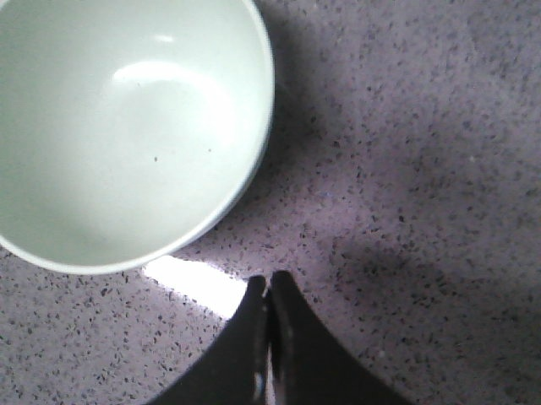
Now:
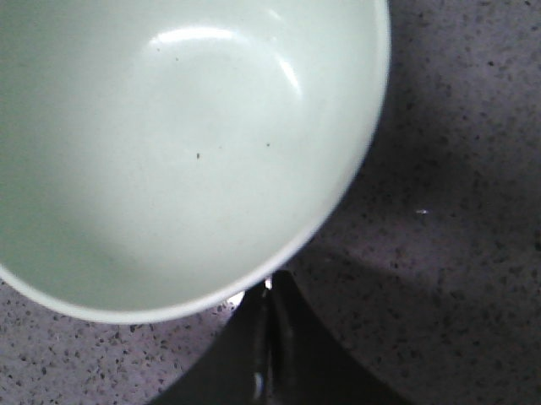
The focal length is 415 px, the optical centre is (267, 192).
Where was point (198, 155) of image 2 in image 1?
[155, 159]
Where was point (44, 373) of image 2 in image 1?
[30, 333]
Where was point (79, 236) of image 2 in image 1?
[62, 217]
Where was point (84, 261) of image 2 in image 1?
[66, 233]
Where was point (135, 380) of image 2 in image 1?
[105, 334]
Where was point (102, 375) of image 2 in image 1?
[78, 332]
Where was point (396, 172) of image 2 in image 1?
[304, 168]
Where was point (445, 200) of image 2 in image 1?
[338, 187]
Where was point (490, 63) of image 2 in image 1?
[369, 89]
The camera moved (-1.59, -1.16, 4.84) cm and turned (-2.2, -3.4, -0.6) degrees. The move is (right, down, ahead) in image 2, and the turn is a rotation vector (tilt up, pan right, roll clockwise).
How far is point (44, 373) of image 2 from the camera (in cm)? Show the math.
In image 1: (30, 333)
Lens distortion: small
Corrected for the turn = (30, 333) rotated by (2.2, 3.4, 0.6) degrees = (63, 309)
Parallax in y = 309 − 373 = -64 px
Pixels from centre = 309 − 192 = 117 px
Depth = (focal length × move down − pixels from centre × move ahead) / parallax = (415 × (-1.16) − 117 × 4.84) / (-64) = (-481.4 − 566.28) / (-64) = -1047.68 / (-64) = 16.4 cm
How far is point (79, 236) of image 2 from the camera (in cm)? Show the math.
In image 1: (62, 217)
Lens distortion: small
Corrected for the turn = (62, 217) rotated by (2.2, 3.4, 0.6) degrees = (92, 199)
Parallax in y = 199 − 236 = -37 px
Pixels from centre = 199 − 192 = 7 px
Depth = (focal length × move down − pixels from centre × move ahead) / parallax = (415 × (-1.16) − 7 × 4.84) / (-37) = (-481.4 − 33.88) / (-37) = -515.28 / (-37) = 13.9 cm
